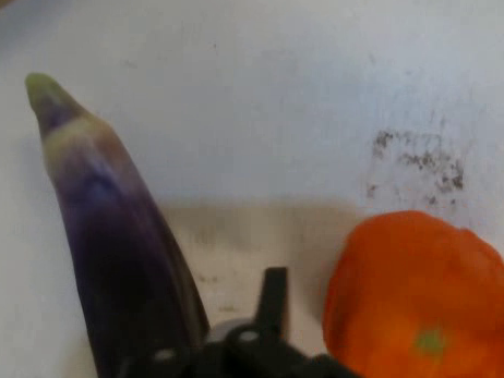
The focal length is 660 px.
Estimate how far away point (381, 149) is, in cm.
23.3
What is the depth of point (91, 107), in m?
0.23
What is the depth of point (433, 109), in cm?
23.3
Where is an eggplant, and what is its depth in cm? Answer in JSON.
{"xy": [142, 304], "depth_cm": 19.8}
